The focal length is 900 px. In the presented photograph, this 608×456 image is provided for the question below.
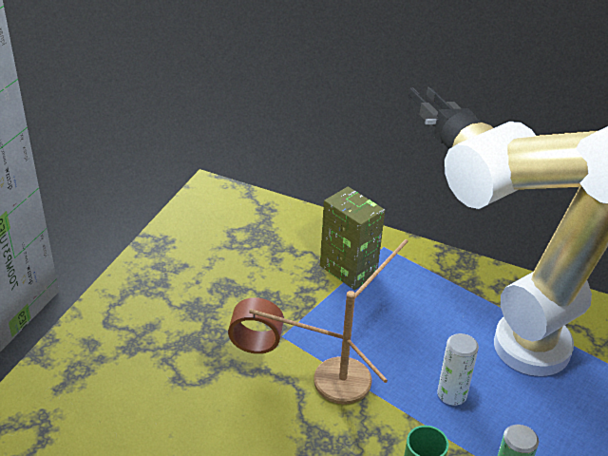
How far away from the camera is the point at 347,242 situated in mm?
1737

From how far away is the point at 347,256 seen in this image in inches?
69.15

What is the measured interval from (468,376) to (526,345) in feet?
0.547

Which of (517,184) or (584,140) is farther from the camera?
(517,184)

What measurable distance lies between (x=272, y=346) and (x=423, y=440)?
1.005 ft

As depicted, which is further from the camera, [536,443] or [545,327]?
[545,327]

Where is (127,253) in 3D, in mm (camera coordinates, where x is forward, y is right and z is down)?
(1853, -364, 52)

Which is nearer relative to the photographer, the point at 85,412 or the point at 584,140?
the point at 584,140

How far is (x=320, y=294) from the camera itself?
5.834 ft

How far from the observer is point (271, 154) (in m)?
3.247

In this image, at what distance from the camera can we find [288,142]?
331.1cm

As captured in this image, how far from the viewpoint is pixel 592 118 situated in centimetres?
350.9

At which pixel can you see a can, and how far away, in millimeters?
(457, 369), 1511 millimeters

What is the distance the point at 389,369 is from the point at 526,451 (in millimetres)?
348

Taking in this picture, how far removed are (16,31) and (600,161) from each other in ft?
10.377

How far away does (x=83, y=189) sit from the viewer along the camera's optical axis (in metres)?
3.050

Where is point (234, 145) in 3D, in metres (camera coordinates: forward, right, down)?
(3.280, -0.255, -0.300)

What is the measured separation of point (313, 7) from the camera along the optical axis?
13.659ft
